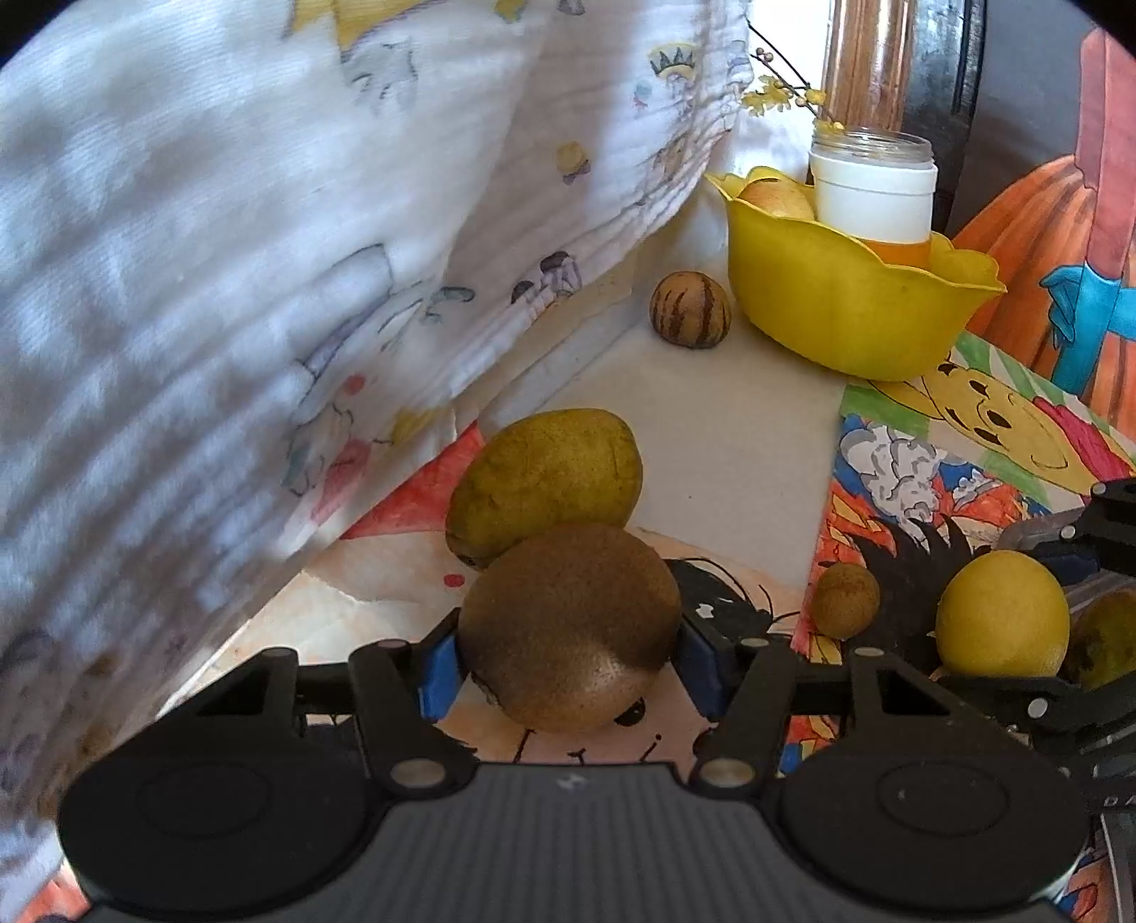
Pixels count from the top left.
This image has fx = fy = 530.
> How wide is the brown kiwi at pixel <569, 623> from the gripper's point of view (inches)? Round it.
Around 2 in, I'd say.
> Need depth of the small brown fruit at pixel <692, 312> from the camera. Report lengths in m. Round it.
I'd say 0.30 m.
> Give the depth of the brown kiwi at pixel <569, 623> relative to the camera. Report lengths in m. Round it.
0.12 m from the camera.
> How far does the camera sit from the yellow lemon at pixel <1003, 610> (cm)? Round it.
The yellow lemon at pixel <1003, 610> sits about 13 cm away.
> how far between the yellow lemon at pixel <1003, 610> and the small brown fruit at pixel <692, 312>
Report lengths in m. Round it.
~0.24 m
